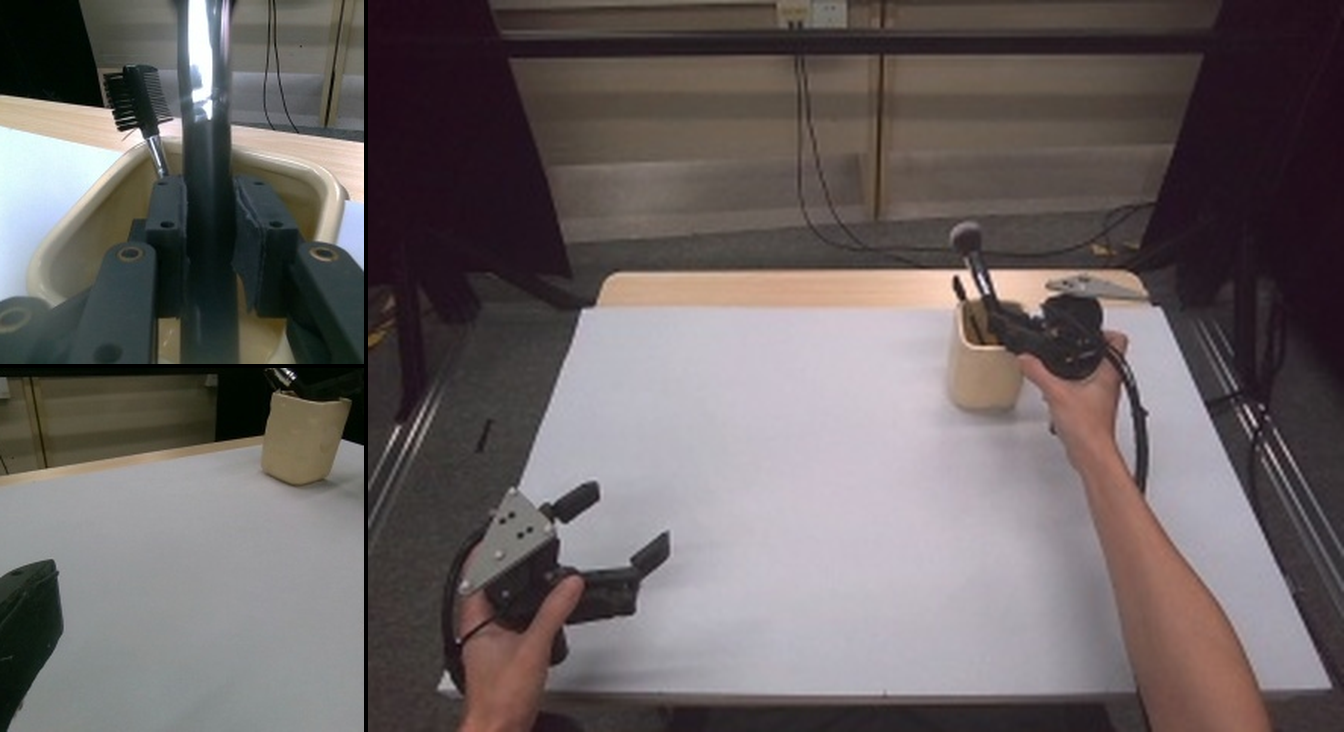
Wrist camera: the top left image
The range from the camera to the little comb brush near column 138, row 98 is 0.129 meters.
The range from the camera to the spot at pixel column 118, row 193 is 0.125 meters.
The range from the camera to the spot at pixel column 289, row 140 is 0.336 meters.
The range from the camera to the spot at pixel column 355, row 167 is 0.289 meters.
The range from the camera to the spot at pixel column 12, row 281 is 0.231 meters.
